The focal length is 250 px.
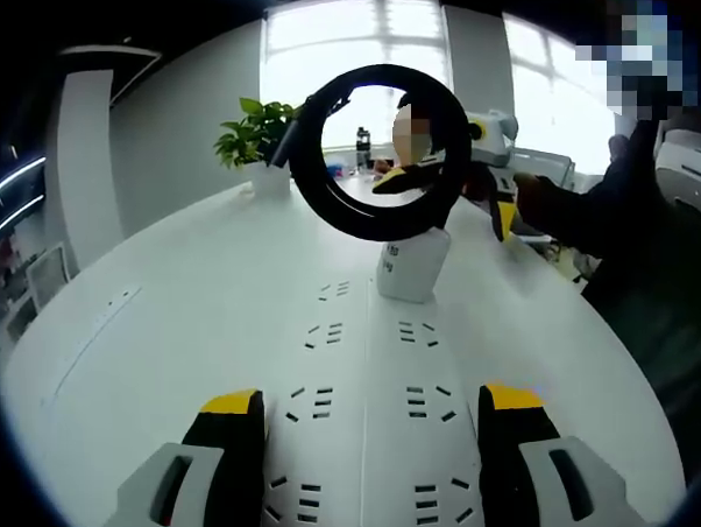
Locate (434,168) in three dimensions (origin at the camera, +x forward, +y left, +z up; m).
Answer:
(0.283, -0.104, 0.121)

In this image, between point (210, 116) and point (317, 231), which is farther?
point (210, 116)

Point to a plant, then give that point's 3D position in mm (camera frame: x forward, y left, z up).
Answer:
[253, 136], at (687, 321, 414)

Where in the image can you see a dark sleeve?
(576, 212)

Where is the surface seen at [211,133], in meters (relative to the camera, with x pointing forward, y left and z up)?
(1.903, 1.379, 1.287)

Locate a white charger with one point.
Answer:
[411, 265]

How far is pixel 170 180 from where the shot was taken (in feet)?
6.827

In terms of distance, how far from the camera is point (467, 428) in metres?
0.071

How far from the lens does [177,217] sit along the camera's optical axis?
2.409 ft

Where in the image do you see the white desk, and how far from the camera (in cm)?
[192,311], 21.2 cm

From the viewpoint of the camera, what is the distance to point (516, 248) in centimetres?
29.1

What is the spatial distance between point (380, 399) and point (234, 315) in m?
0.165

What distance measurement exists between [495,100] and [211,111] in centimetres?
267.4

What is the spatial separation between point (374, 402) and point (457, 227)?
1.127ft

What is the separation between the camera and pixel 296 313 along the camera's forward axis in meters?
0.203

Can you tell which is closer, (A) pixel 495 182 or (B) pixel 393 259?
(B) pixel 393 259

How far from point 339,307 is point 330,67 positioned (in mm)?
2365

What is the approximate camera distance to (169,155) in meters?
1.967

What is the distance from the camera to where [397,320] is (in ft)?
0.460

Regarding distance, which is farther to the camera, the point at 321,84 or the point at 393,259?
the point at 321,84

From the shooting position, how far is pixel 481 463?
0.056m
